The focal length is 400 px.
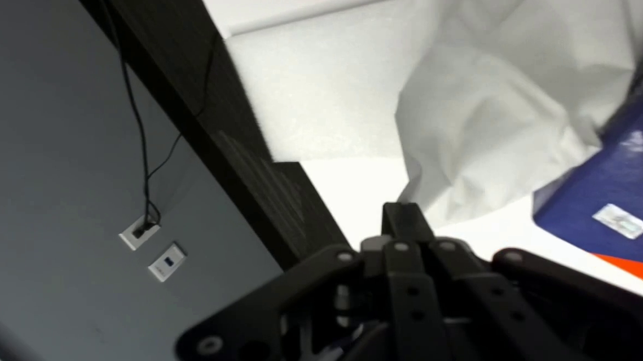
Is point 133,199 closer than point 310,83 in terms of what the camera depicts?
No

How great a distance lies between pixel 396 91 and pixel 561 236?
14.4 centimetres

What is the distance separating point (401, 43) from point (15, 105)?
4.154 feet

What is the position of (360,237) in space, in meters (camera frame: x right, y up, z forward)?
(0.039, -0.057, 0.402)

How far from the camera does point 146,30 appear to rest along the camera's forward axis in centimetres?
140.7

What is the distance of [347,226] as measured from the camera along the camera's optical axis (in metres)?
0.400

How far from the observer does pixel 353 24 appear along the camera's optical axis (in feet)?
0.894

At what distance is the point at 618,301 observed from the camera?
0.325 ft

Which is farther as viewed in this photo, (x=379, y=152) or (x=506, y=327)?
(x=379, y=152)

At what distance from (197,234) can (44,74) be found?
68.2 cm

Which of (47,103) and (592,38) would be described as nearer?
(592,38)

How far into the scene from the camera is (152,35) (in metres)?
1.405

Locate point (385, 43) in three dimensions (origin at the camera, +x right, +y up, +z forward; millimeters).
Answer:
(43, 91, 269)

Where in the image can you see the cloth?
[494,118]

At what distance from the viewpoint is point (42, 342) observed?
1.049 metres

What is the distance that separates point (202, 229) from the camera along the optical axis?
1.479 m

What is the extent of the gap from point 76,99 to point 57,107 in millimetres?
64

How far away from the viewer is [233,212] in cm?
160.6

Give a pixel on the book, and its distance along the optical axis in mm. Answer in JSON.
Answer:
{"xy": [625, 189], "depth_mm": 222}
